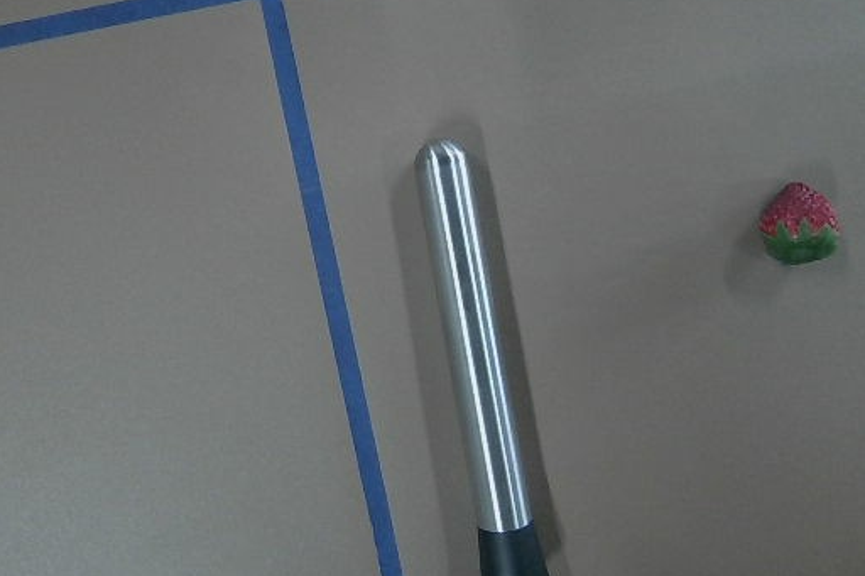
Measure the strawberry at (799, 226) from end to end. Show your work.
Actual span ~ 3.3 cm
Edges: (772, 200), (829, 256)
Apparent span = sqrt((829 - 772)**2 + (256 - 200)**2) = 80 px
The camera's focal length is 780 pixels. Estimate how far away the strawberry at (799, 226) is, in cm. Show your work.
Distance = focal length * actual span / apparent span = 780 * 3.3 / 80 = 32.2 cm
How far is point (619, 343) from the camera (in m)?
0.365
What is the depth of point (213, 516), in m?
0.361
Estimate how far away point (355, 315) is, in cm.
35.9
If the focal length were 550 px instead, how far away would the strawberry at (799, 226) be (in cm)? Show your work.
Distance = focal length * actual span / apparent span = 550 * 3.3 / 80 = 22.7 cm
